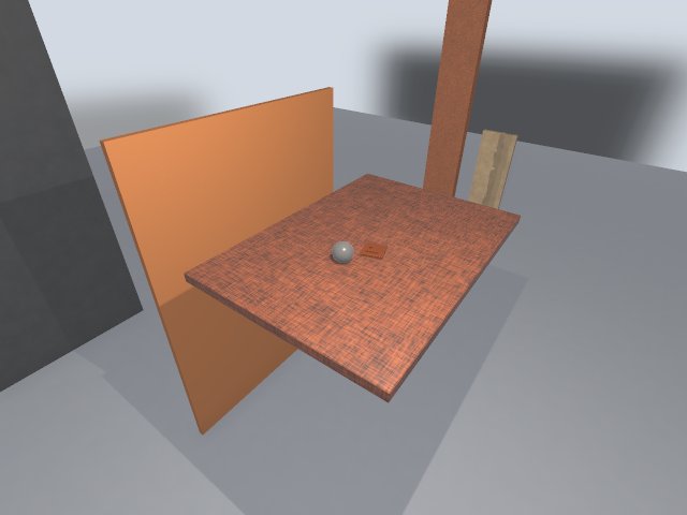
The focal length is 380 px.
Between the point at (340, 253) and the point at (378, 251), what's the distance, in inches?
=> 4.8
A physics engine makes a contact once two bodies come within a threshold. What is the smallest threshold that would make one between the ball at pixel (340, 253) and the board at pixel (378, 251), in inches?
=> 1.1
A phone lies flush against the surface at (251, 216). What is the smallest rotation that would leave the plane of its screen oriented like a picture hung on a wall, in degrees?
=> 0
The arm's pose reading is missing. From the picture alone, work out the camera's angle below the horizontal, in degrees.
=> 34
